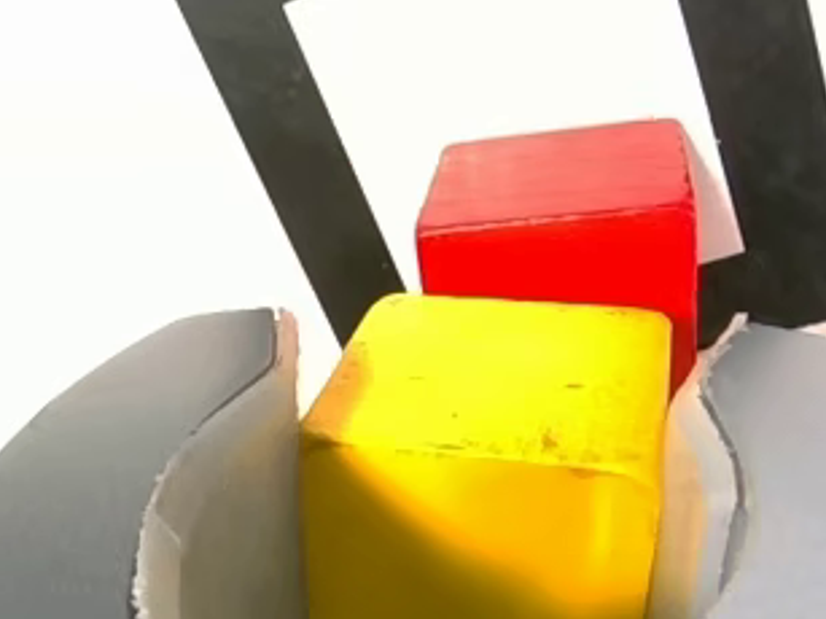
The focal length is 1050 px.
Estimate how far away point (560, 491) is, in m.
0.10
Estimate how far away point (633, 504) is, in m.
0.10
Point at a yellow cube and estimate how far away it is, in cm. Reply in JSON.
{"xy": [480, 475], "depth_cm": 10.5}
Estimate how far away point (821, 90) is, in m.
0.17
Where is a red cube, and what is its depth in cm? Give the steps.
Position in the image: (582, 216)
Endpoints: (418, 254), (695, 254)
Span in the image = 695 - 418 = 277 px
Physical span ≈ 3.9 cm
Depth = focal length · physical span / span in the image = 1050 · 3.9 / 277 = 14.8 cm
